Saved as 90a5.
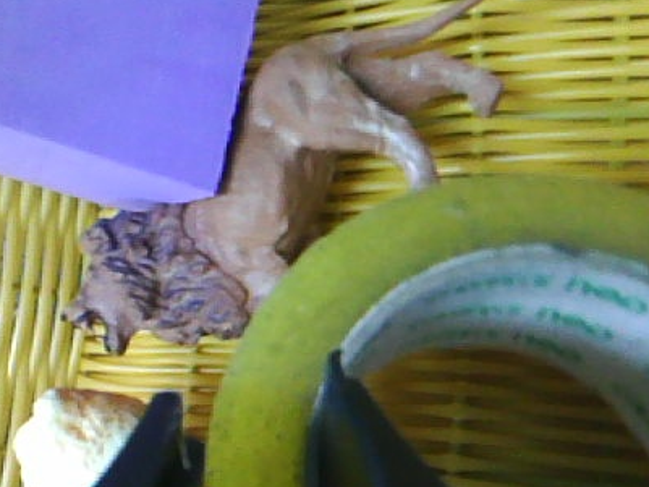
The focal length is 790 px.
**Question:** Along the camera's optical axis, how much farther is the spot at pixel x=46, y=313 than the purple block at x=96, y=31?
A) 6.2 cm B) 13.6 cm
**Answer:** A

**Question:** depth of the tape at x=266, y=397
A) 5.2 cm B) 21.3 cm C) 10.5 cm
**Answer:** C

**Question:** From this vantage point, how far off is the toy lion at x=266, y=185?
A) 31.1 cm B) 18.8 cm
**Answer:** B

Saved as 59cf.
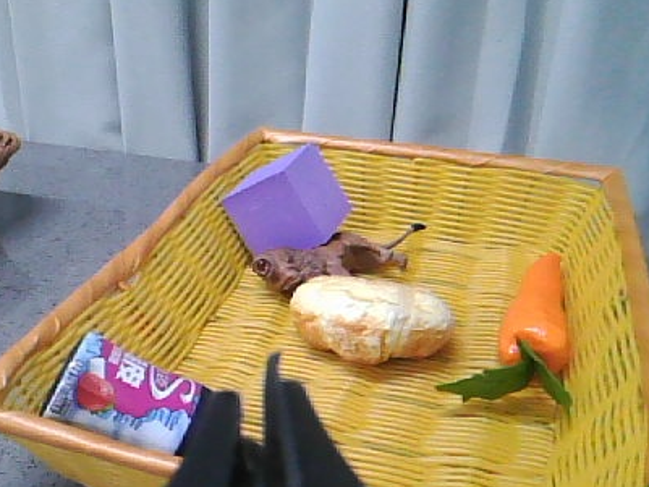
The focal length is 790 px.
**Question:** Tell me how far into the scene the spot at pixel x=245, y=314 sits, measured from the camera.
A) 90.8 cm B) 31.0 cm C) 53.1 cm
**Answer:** C

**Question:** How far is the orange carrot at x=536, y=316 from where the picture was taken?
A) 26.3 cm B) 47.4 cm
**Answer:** B

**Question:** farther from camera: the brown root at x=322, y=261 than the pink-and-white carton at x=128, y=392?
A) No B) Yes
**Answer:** B

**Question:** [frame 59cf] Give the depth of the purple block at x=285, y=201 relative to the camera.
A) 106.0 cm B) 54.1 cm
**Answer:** B

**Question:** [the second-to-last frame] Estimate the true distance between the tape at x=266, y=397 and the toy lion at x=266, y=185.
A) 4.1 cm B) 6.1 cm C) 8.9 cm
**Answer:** C

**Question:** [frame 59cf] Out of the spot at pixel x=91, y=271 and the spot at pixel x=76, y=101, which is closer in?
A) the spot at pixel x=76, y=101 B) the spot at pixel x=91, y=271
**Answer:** B

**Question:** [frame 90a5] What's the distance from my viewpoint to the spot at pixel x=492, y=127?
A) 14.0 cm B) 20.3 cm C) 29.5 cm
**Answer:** B

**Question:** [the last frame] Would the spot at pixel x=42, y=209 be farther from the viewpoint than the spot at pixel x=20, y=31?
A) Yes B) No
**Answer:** B

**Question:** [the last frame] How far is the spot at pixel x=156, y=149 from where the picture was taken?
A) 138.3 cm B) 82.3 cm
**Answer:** B

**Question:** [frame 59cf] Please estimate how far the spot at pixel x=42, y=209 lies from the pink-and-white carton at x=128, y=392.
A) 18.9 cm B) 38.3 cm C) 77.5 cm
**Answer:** B

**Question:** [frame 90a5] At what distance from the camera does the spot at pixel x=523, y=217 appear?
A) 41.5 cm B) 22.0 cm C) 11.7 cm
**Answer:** C

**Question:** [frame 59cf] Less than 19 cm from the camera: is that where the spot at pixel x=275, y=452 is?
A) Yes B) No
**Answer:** A

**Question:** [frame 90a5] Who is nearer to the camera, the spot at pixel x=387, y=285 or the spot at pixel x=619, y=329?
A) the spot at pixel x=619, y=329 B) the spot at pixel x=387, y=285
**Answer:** B

